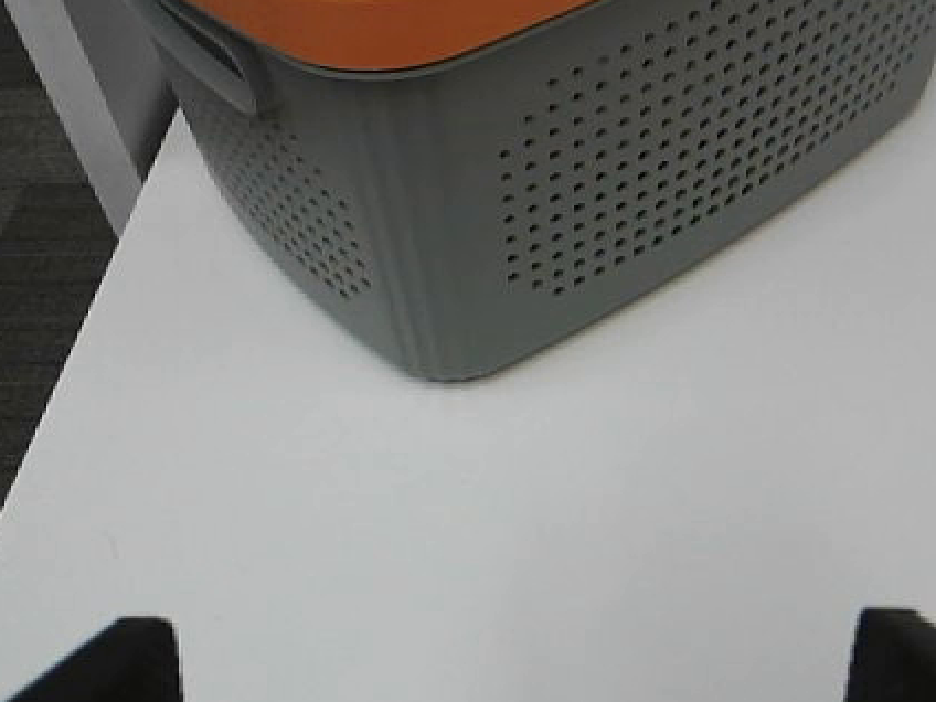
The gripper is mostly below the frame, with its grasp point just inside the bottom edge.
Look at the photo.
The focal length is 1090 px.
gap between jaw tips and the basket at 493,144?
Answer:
Close to 27.9 cm.
